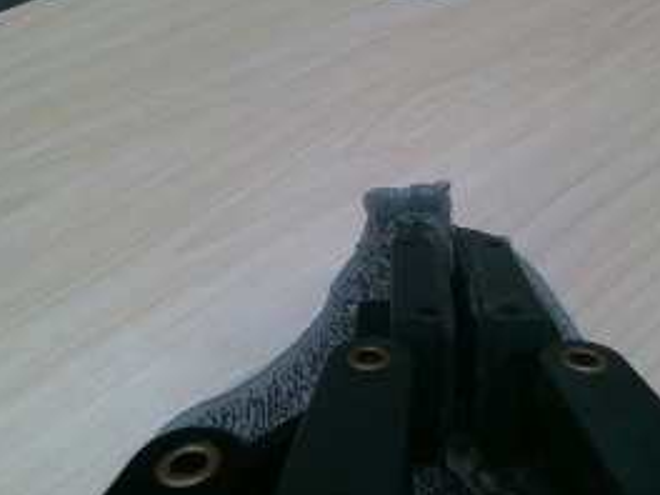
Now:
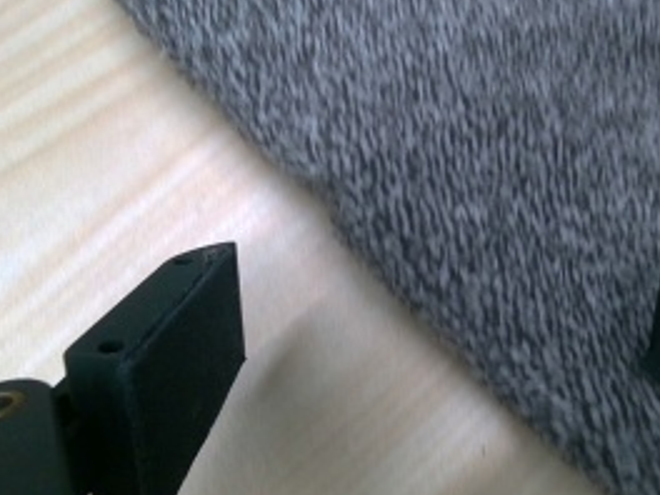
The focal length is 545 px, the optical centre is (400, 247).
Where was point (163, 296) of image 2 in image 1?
on the gripper
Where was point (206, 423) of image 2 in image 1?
on the gripper
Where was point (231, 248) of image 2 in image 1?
on the gripper
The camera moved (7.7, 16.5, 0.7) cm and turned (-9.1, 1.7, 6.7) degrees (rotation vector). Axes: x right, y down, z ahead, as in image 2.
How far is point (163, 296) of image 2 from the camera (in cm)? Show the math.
Match in image 1: it moves with the camera, so can't triangulate
Depth by eye ~ 7.5 cm
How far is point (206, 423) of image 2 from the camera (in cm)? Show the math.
Match in image 1: it moves with the camera, so can't triangulate
Depth by eye ~ 8.1 cm
